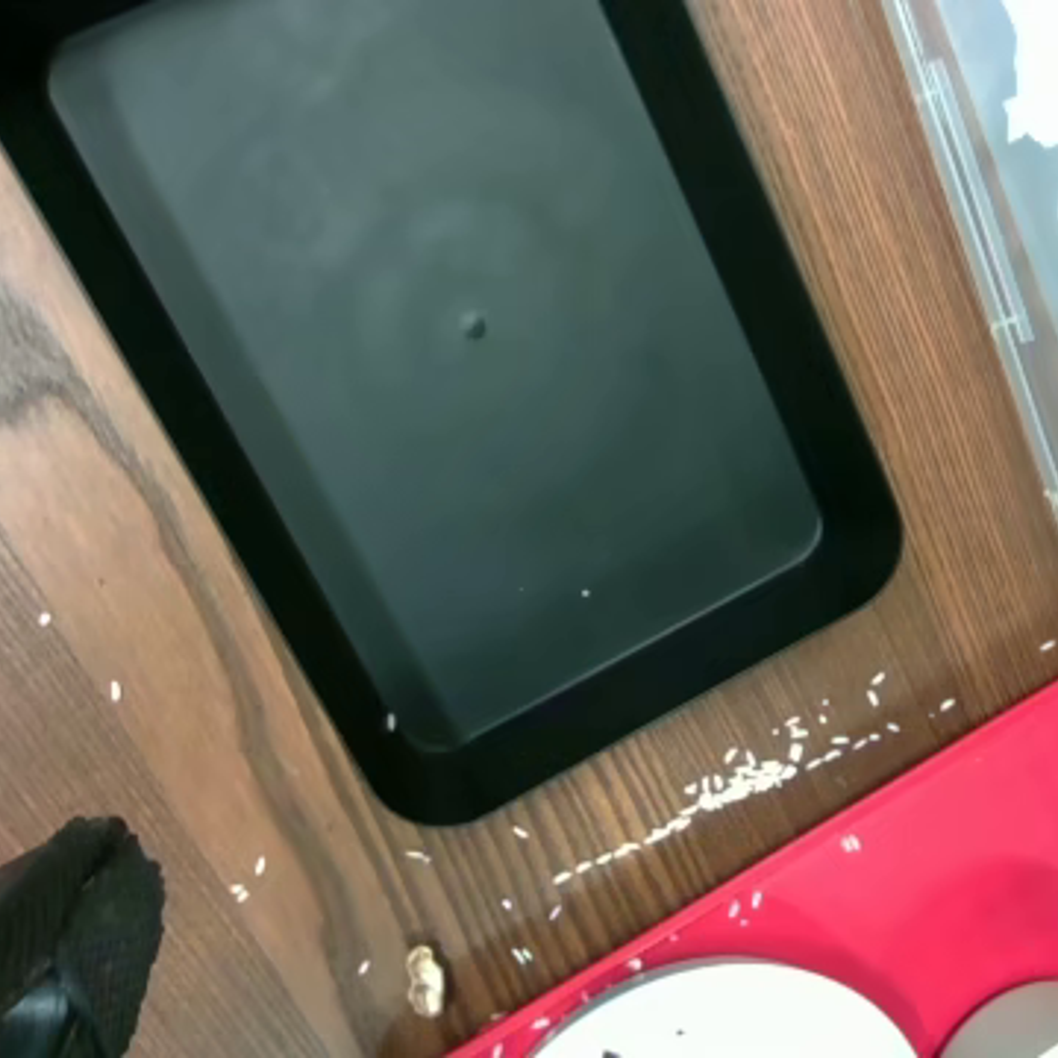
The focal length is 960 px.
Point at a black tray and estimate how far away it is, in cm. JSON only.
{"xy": [407, 204], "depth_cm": 30.2}
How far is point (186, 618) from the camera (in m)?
0.305
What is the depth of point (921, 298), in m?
0.345
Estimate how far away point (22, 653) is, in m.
0.296
